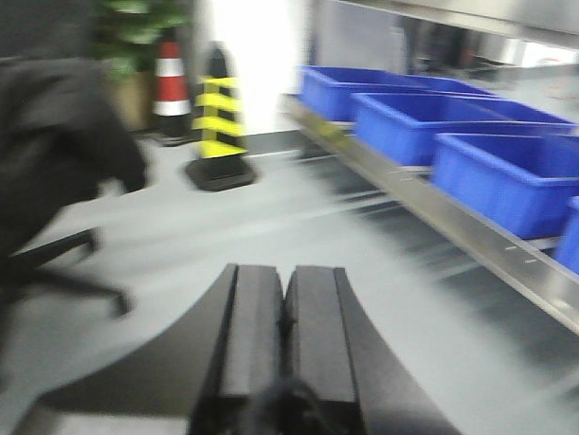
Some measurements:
Q1. depth of the point at x=324, y=264
Answer in m. Answer in JSON.
A1. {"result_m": 1.59}

Q2. Tell me how far into the scene the point at x=433, y=267 sits, measured from the camera. Answer in m. Answer in JSON.
A2. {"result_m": 1.74}

Q3. What's the depth of the point at x=347, y=240 in this frame (m)? Answer in JSON.
A3. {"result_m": 1.71}

Q4. Tell me the distance from the viewpoint to the point at x=167, y=270. Answer in m. Answer in JSON.
A4. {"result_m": 1.53}

Q5. So how far away from us is the point at x=384, y=391 in this picture (m)? Answer in JSON.
A5. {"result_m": 0.08}

Q6. depth from camera for the point at x=356, y=412
Answer in m. Answer in JSON.
A6. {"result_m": 0.08}

